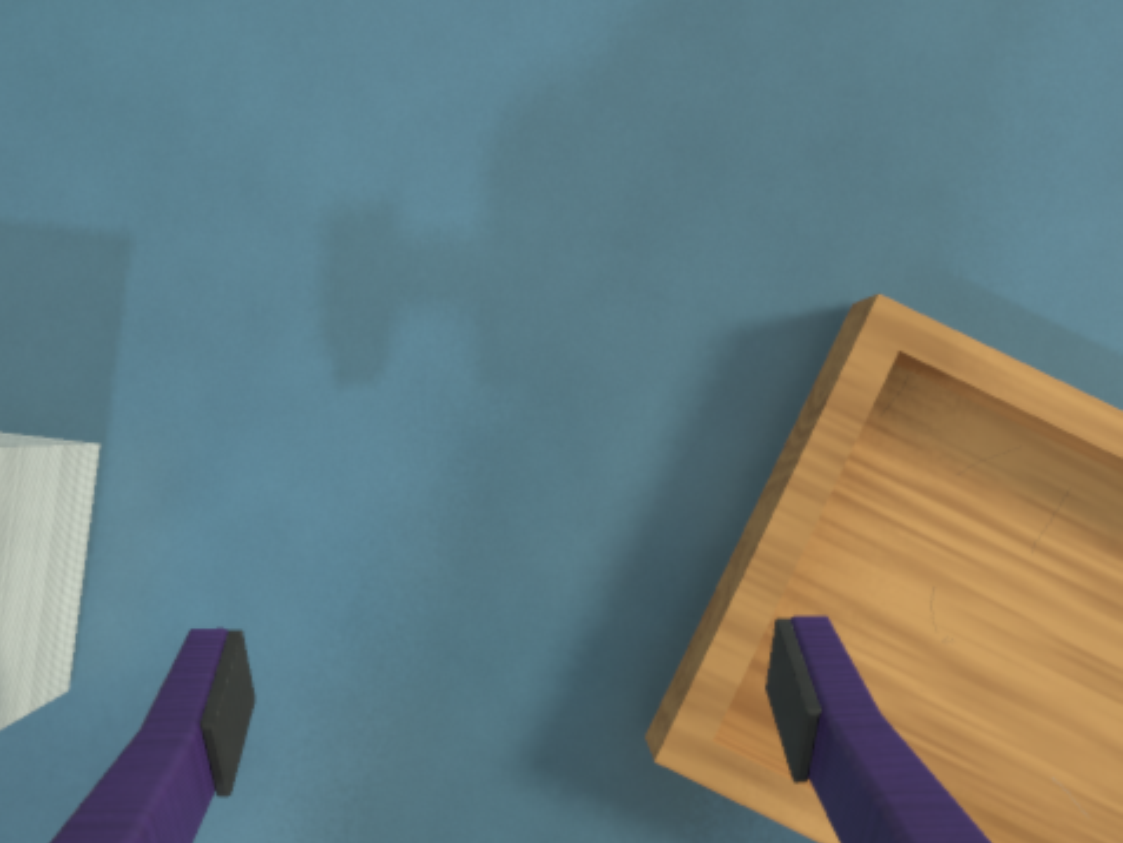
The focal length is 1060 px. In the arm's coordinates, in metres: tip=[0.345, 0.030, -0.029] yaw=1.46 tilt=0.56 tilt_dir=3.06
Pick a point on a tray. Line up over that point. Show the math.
Tray: pixel (931, 587)
Going straight down, the gripper lands at: (514, 594)
Error right in the image ≈ 0.081 m
Error up in the image ≈ 0.000 m
Image right, in the arm's axes = (cos(yaw), sin(yaw)) = (cos(1.46), sin(1.46)) = (0.111, 0.994)
Image up, in the arm's axes = (-sin(yaw), cos(yaw)) = (-0.994, 0.111)
Move = error right * image right + error up * image up = 0.081 * (0.111, 0.994) + 0.000 * (-0.994, 0.111) = (0.009, 0.081) m
Goal = tip + move = (0.345, 0.030) + (0.009, 0.081) = (0.354, 0.111) m
Distance to move = sqrt(0.009^2 + 0.081^2) = 0.081 m
Already lined up (within 0.02 m)? 0.081 >= 0.02, so no
